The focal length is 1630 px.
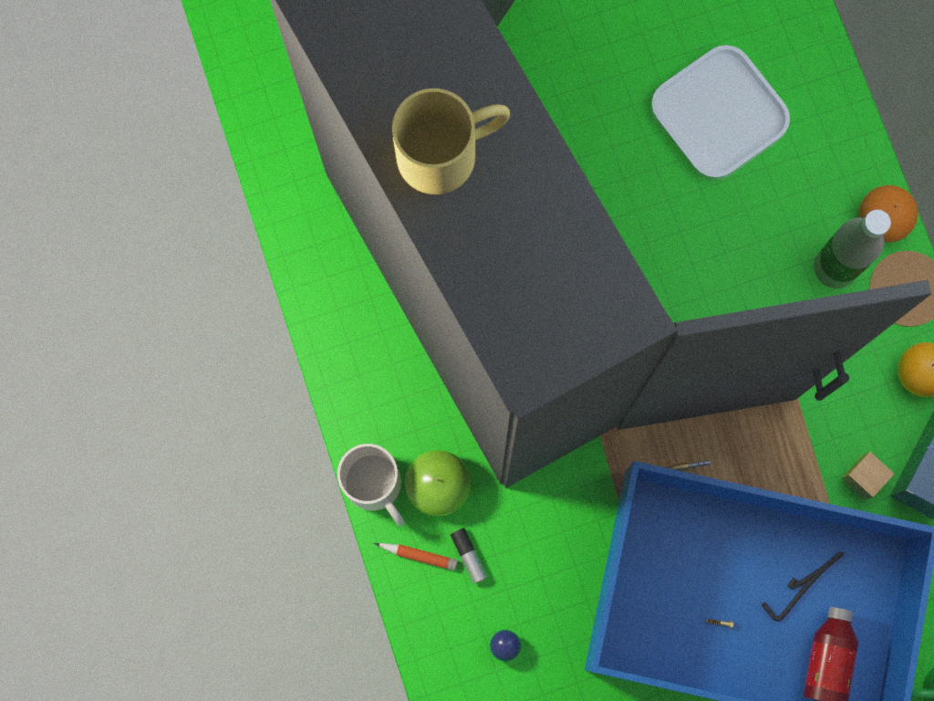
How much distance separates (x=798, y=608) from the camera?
2089 mm

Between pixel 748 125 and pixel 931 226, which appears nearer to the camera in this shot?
pixel 748 125

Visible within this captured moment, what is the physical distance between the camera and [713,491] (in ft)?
6.776

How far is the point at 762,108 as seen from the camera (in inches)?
86.97

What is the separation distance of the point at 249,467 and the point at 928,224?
1.238 meters

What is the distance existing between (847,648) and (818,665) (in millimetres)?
42

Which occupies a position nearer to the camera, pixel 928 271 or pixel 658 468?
pixel 658 468

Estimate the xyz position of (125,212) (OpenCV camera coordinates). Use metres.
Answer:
(-0.627, -0.254, 3.001)

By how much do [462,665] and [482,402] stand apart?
51.9 cm

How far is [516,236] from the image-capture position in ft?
4.949

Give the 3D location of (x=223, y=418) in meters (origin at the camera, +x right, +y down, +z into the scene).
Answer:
(-0.436, 0.122, 2.932)

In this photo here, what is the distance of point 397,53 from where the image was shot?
5.055 ft

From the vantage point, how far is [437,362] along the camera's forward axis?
6.732 feet

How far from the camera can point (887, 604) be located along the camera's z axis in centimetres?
208.9

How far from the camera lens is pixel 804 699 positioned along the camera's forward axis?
2.069 meters

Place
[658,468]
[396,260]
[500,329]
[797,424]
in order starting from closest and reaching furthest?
[500,329]
[396,260]
[658,468]
[797,424]

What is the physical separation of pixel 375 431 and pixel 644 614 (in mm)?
420
